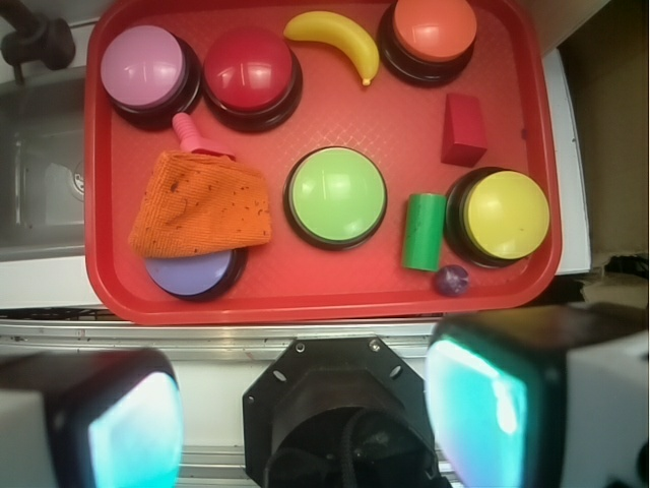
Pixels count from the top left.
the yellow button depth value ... 10.1 inches
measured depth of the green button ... 10.5 inches
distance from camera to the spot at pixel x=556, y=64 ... 11.8 inches
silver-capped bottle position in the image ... Not in frame
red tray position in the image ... x=305, y=301
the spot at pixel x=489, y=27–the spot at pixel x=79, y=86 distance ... 15.3 inches
